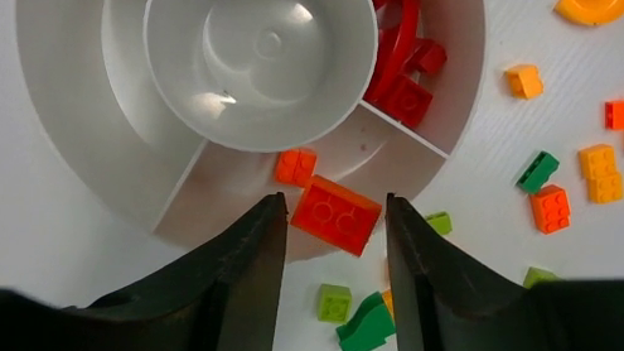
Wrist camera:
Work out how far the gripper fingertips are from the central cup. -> ~4.3 in
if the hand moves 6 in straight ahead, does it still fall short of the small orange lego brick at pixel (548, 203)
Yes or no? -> no
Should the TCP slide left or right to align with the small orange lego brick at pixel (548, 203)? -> right
